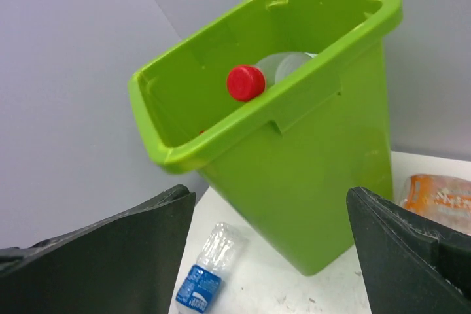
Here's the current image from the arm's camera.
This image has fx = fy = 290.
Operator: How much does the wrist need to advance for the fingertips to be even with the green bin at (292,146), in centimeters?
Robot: 11.9 centimeters
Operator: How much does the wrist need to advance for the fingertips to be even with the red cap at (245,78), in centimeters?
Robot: 12.5 centimeters
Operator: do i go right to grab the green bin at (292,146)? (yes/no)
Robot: yes
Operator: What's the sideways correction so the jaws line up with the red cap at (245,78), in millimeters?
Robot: left: 22 millimeters
